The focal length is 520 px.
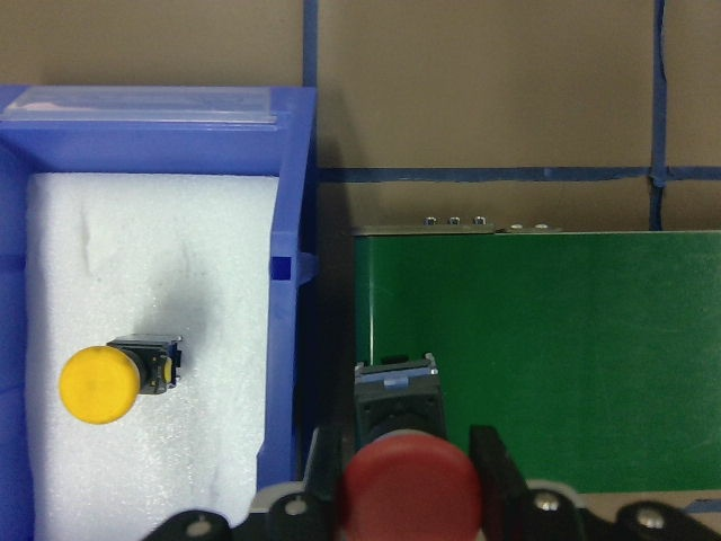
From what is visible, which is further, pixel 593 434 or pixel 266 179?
pixel 266 179

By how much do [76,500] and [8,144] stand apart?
0.23 m

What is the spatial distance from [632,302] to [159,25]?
354 millimetres

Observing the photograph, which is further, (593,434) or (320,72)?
(320,72)

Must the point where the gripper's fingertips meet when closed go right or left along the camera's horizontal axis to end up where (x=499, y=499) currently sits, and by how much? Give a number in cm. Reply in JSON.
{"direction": "right", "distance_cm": 1.9}

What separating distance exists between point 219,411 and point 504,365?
180 millimetres

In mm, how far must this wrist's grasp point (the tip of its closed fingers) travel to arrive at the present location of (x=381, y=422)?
13

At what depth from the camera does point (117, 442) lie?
1.096ft

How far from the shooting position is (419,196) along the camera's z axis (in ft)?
1.19

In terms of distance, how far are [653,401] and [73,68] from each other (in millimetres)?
428

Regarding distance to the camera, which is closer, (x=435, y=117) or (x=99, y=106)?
(x=99, y=106)

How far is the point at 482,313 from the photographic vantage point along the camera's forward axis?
0.973ft

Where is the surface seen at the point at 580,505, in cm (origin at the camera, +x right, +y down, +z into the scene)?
(4.8, 5.1, 11.5)

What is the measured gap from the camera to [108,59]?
0.36m

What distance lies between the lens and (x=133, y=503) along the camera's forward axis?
13.20 inches

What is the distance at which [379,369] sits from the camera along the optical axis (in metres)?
0.19

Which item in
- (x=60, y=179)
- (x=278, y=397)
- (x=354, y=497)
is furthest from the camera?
(x=60, y=179)

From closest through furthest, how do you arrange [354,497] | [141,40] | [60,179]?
[354,497] < [60,179] < [141,40]

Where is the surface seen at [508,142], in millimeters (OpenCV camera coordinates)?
(101, -91, 364)

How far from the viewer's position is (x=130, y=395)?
25.6 centimetres

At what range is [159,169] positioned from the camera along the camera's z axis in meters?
0.33

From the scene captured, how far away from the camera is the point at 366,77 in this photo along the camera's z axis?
36.1cm

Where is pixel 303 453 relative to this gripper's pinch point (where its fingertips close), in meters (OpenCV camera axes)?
(-0.054, 0.067, 0.198)

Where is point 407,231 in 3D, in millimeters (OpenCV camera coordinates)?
(25, -23, 294)

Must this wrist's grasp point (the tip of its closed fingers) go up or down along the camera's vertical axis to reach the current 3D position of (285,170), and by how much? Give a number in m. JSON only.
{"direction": "up", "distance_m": 0.108}

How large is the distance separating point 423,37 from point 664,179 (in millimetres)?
196

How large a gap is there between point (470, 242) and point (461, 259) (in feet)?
0.04
